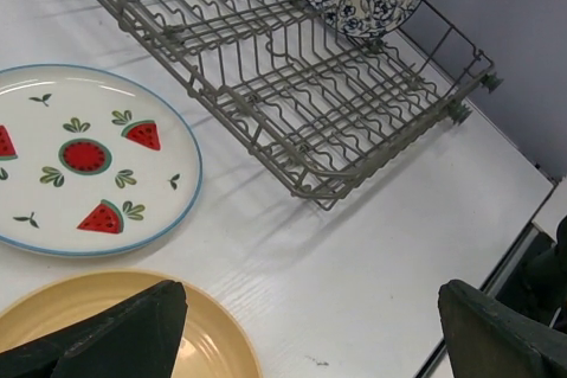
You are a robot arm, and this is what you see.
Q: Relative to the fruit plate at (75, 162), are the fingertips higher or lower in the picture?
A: lower
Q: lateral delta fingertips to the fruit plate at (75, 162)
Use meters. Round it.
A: left 0.22
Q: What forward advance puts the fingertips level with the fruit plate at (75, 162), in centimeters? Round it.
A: 22
